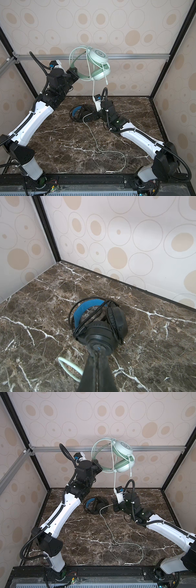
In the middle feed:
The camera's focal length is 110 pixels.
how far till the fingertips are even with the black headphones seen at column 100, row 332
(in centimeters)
15.7 centimeters
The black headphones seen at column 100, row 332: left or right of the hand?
Right
